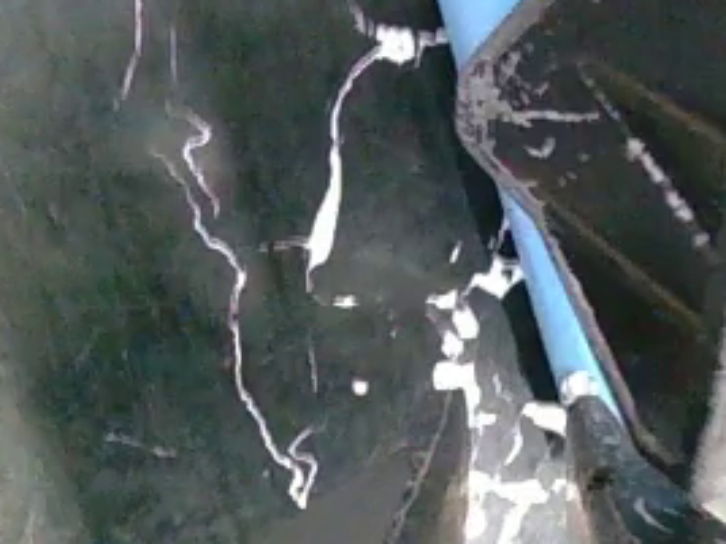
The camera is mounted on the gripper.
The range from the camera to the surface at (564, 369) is 17.7 centimeters.
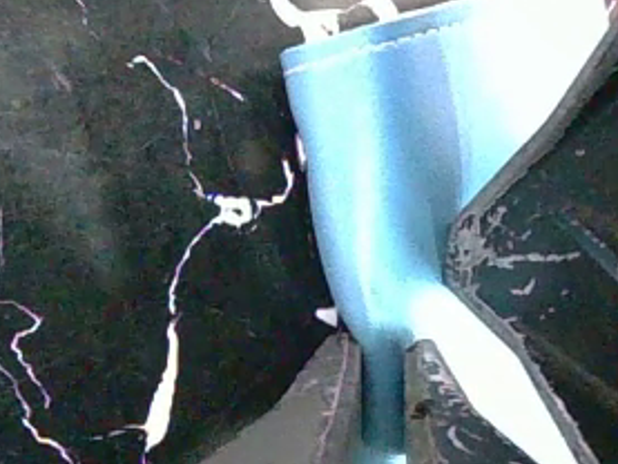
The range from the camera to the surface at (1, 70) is 12.3 centimeters.
